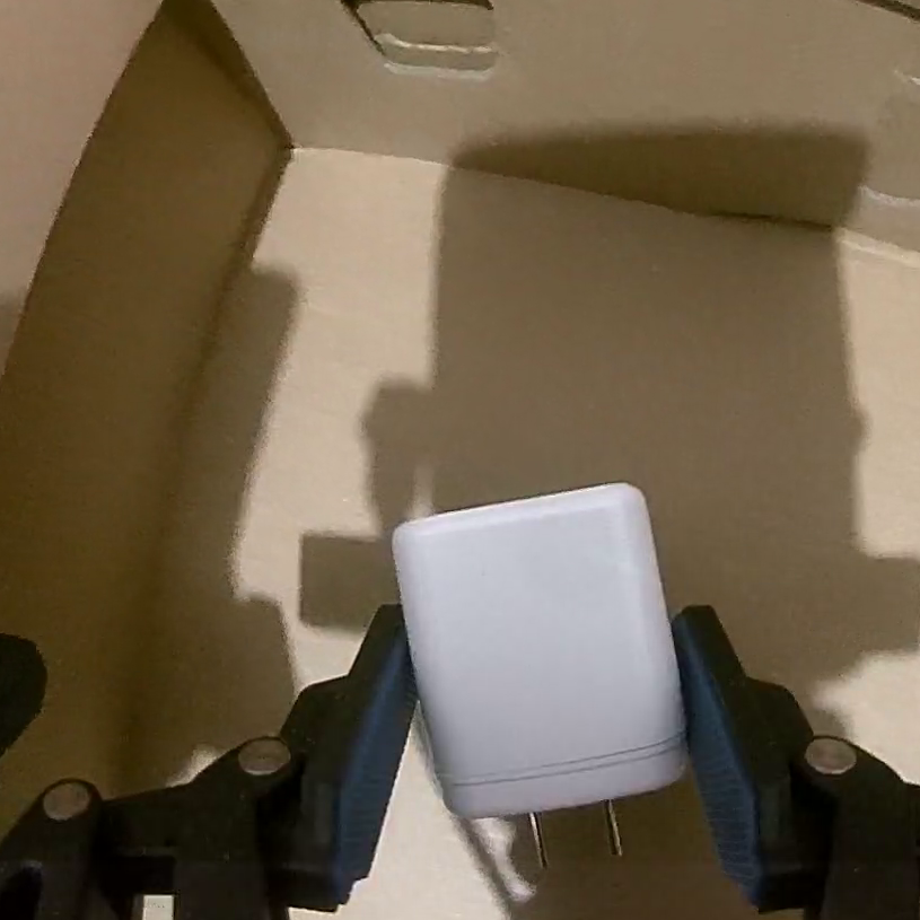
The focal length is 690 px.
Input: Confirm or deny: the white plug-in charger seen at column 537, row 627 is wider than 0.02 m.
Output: Yes
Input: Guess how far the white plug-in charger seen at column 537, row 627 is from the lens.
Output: 4.1 in
